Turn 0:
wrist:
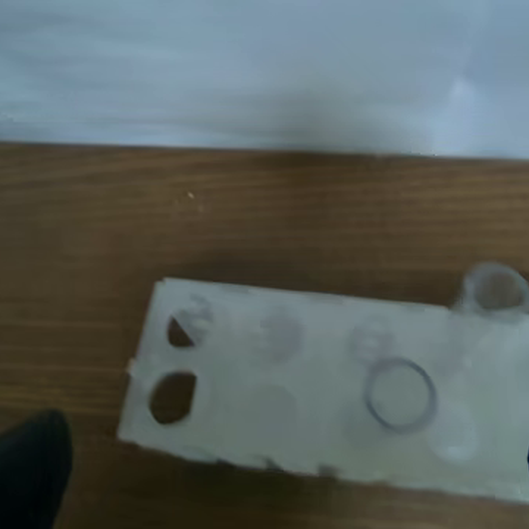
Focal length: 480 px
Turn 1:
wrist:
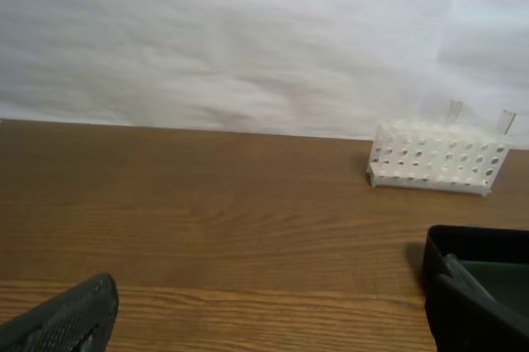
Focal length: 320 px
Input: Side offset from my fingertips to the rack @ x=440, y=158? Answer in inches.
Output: 9.3 inches to the right, more or less.
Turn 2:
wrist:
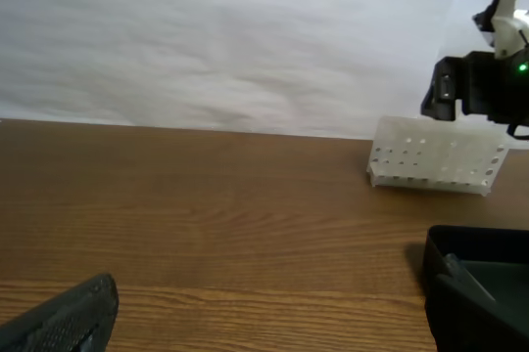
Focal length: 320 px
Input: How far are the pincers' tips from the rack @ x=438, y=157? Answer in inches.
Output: About 17.3 inches from the rack @ x=438, y=157.
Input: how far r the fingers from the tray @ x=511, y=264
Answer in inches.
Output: 14.8 inches in a straight line.
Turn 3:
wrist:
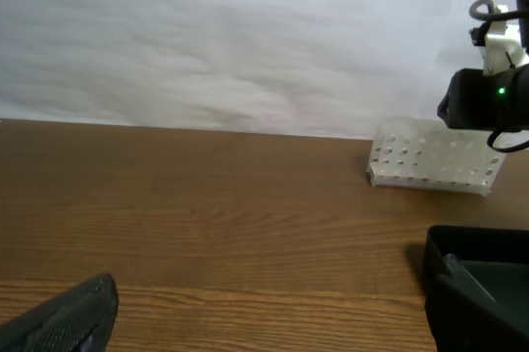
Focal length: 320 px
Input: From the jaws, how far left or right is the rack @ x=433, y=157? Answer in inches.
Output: Roughly 8.9 inches to the right for the rack @ x=433, y=157.
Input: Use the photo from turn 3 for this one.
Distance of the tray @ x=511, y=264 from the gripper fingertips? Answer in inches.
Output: 14.8 inches, roughly.
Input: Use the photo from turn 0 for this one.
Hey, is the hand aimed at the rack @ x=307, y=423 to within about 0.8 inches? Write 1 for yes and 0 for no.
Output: 0
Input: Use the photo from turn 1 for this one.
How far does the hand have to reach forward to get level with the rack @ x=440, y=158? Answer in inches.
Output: 14.1 inches forward.
